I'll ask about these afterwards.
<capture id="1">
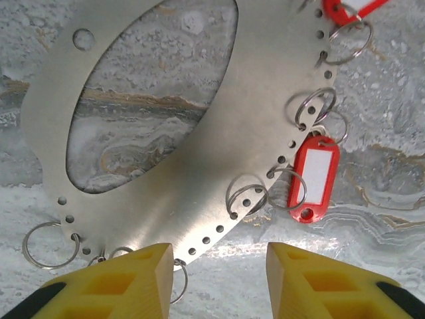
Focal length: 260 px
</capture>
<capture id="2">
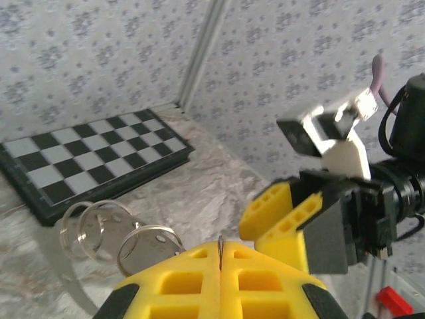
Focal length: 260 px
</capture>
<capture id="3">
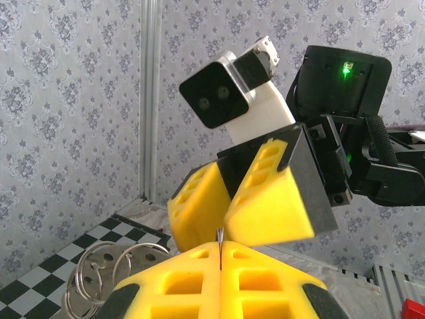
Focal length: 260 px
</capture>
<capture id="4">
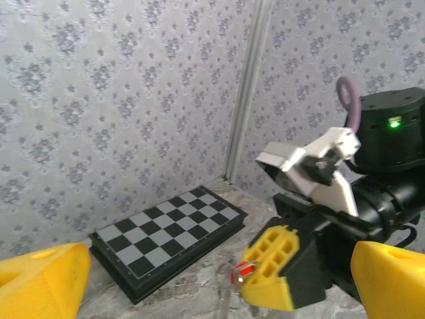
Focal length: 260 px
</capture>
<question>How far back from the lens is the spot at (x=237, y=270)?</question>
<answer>About 20.5 cm from the camera.</answer>
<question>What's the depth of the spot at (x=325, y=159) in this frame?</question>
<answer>Roughly 18.5 cm.</answer>
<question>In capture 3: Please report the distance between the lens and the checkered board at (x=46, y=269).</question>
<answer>51.5 cm, roughly.</answer>
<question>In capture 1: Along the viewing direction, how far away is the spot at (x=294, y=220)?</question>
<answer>Somewhere near 14.6 cm.</answer>
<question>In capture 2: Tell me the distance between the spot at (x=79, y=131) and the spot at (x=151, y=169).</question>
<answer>The distance is about 17.2 cm.</answer>
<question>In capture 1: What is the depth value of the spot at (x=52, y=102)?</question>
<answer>Maybe 11.8 cm.</answer>
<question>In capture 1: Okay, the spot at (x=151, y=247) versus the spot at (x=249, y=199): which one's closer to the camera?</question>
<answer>It looks like the spot at (x=151, y=247) is nearer.</answer>
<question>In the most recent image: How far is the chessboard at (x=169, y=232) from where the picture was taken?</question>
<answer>The camera is 60.5 cm from the chessboard at (x=169, y=232).</answer>
